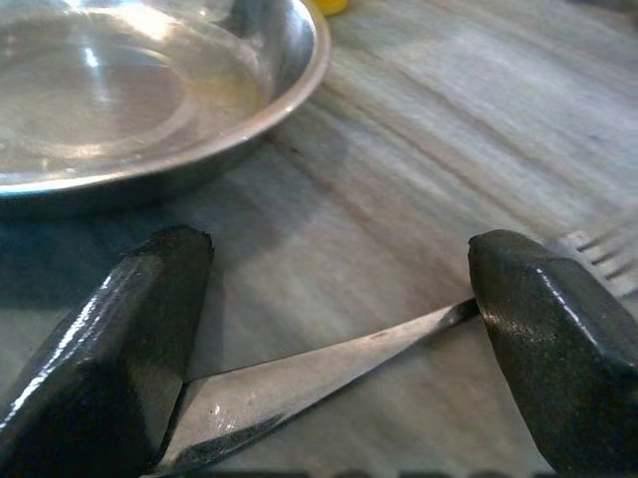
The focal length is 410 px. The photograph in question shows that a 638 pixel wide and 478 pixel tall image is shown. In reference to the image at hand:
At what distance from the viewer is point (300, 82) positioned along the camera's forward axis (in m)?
0.110

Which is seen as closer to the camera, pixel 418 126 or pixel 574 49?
pixel 418 126

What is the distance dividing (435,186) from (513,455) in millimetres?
82

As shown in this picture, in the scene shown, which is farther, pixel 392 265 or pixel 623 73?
pixel 623 73

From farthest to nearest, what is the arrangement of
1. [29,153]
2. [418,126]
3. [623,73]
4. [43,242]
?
[623,73] → [418,126] → [29,153] → [43,242]

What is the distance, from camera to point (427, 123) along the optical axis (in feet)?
0.518

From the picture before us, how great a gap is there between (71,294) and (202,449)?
49mm

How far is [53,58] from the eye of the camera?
15.5 centimetres

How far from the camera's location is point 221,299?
0.320 ft

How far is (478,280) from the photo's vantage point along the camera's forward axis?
9.3 cm

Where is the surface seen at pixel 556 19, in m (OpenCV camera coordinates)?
(0.155, -0.137, 0.254)

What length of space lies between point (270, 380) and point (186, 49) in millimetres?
142

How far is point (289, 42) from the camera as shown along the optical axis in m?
0.146

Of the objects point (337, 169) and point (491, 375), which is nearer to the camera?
point (491, 375)

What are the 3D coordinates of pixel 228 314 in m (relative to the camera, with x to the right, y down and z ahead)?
(-0.021, 0.020, 0.095)

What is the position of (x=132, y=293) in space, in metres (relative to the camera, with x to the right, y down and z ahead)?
(-0.030, 0.010, 0.065)

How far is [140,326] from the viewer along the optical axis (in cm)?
6.2

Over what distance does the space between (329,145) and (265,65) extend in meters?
0.042

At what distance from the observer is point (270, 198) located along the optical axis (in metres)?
0.121

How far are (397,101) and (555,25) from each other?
0.161 metres

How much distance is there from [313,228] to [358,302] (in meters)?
0.026

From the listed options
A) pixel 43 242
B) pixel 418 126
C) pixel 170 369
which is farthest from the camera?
pixel 418 126

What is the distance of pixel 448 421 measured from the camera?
8.5 centimetres
